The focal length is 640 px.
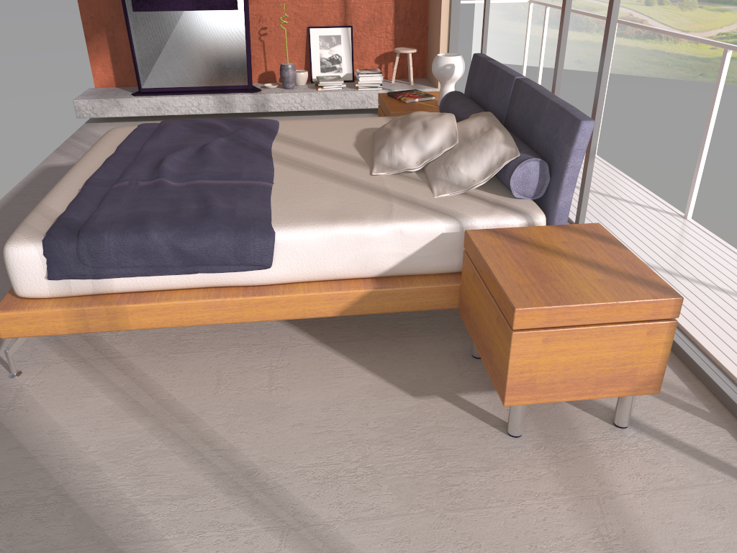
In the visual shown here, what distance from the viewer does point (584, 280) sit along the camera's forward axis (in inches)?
84.9

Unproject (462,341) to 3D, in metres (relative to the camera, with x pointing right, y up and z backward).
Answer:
(0.42, -0.29, -2.85)

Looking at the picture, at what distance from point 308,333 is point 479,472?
1088 millimetres

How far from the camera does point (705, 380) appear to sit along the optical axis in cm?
254

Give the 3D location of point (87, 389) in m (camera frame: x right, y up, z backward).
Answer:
(-1.13, -0.45, -2.56)

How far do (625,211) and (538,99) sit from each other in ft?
4.47

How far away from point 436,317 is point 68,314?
160 cm

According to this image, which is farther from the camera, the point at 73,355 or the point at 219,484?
the point at 73,355

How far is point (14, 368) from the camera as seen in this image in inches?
104

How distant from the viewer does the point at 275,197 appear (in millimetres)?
2870

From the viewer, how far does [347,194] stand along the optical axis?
9.53 feet

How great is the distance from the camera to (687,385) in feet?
8.40

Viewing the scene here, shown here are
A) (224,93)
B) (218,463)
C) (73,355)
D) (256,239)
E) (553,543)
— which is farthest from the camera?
(224,93)

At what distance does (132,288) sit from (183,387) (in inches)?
17.8

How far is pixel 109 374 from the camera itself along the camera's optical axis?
2654 millimetres

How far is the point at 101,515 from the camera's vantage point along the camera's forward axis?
200 centimetres

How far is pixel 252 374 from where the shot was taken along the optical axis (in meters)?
2.65

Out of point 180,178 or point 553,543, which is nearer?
point 553,543

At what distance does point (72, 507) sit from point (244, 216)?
122 centimetres

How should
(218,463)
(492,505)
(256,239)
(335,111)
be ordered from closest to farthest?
(492,505) < (218,463) < (256,239) < (335,111)

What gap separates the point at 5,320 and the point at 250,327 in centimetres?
99

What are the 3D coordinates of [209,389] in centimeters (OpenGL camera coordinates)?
(-64, -45, -256)

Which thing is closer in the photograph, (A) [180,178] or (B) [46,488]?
(B) [46,488]
